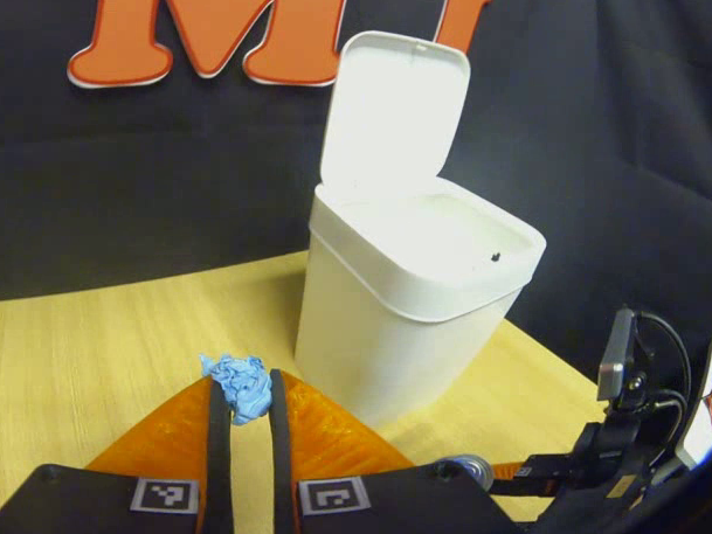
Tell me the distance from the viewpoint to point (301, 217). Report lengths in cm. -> 60.9cm.
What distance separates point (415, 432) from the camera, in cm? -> 44.8cm.
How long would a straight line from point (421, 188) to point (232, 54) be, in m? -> 0.288m.
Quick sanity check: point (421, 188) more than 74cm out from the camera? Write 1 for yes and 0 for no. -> 0
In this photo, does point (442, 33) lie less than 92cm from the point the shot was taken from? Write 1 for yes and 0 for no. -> 1
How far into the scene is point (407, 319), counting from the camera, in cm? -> 28.8cm.
